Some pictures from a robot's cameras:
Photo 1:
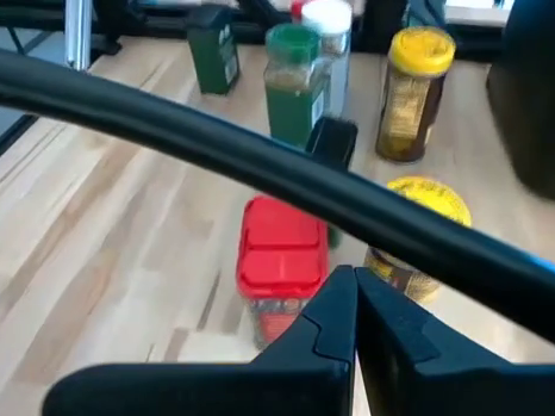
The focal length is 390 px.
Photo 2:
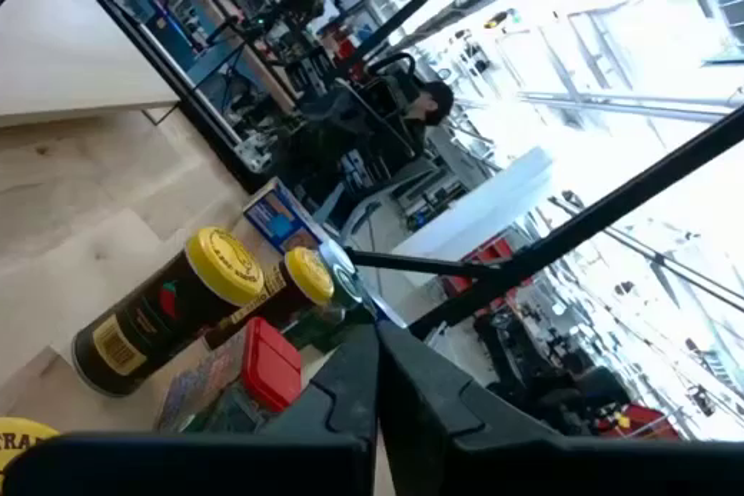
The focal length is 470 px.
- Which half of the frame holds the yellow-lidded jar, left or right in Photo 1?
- Right
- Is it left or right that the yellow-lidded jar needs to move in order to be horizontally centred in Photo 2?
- Right
